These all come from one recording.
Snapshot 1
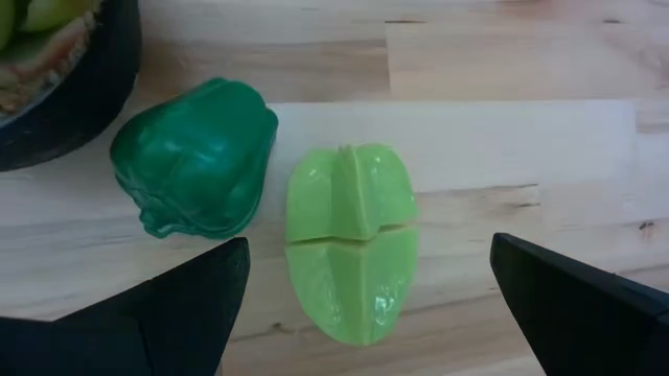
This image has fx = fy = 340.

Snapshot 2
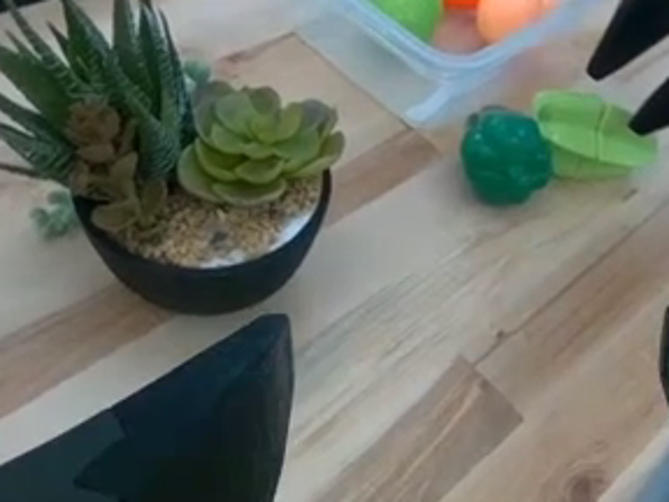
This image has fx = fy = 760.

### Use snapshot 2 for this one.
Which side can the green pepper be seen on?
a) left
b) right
b)

